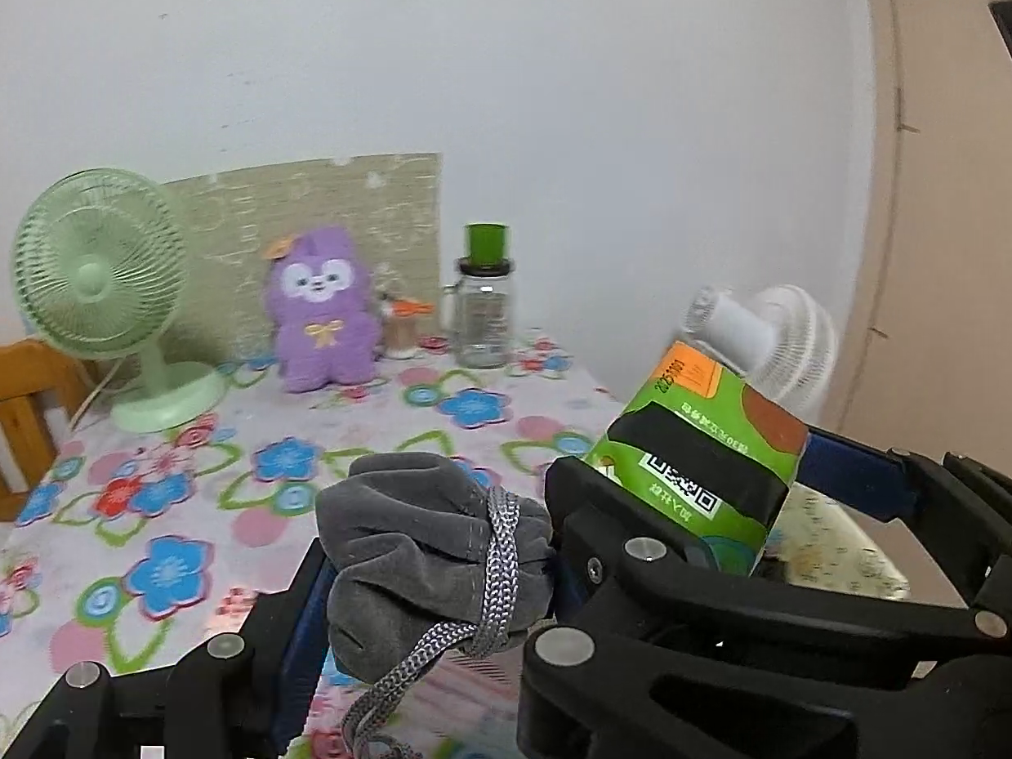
Given the grey drawstring pouch and the purple plush toy, the farther one from the lens is the purple plush toy.
From where the picture was taken, the green desk fan is about 15.4 inches away.
The estimated width of the purple plush toy is 5.0 inches.
